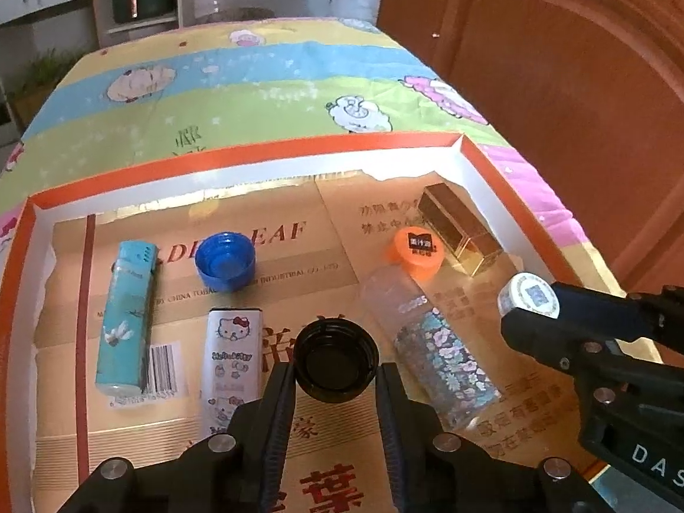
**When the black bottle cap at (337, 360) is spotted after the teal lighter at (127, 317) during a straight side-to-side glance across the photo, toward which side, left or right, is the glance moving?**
Right.

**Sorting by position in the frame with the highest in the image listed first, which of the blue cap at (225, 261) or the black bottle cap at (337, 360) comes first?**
The blue cap.

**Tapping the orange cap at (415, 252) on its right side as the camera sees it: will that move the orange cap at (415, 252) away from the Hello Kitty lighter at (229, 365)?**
No.

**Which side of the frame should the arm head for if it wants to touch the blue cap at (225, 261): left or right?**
Left.

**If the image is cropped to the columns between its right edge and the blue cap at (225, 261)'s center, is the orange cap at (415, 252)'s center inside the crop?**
Yes.

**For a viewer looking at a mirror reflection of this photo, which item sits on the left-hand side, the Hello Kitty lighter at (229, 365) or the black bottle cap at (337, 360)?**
The black bottle cap.

